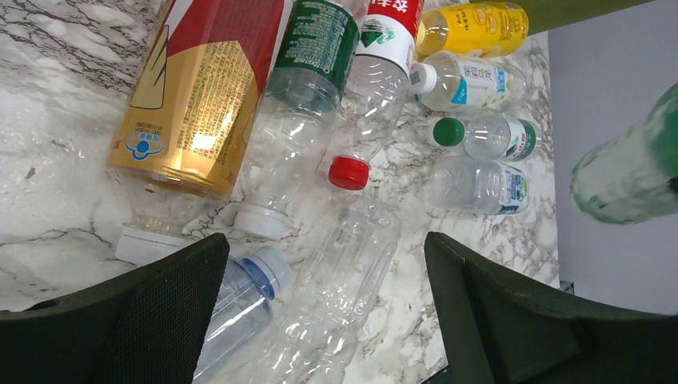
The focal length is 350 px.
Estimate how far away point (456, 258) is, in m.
0.111
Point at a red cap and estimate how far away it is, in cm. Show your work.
Pixel: (349, 170)
Opposite edges: (329, 168), (368, 178)
Size in pixels = sqrt((368 - 329)**2 + (178 - 168)**2) = 40 px
Actual size ~ 3.2 cm
Depth = focal length * actual size / size in pixels = 350 * 3.2 / 40 = 28.0 cm
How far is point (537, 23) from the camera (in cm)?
50.8
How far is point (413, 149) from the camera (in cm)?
39.9
